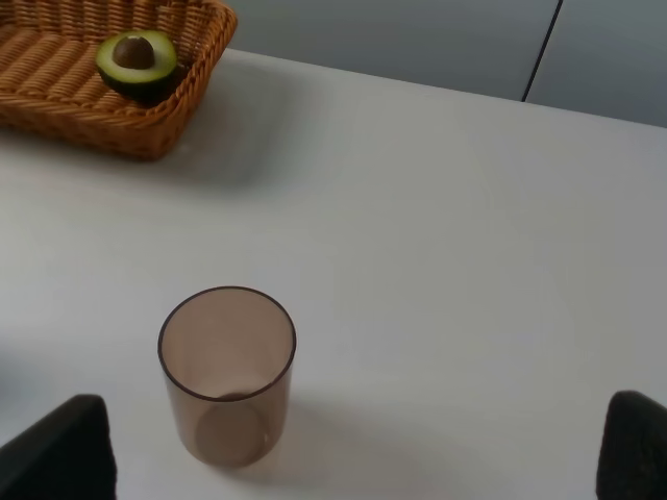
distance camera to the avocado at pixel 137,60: 21.2 in
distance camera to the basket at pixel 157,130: 19.2 in
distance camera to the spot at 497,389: 16.6 in
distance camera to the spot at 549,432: 15.9 in
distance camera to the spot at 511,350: 17.4 in
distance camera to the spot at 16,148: 20.8 in
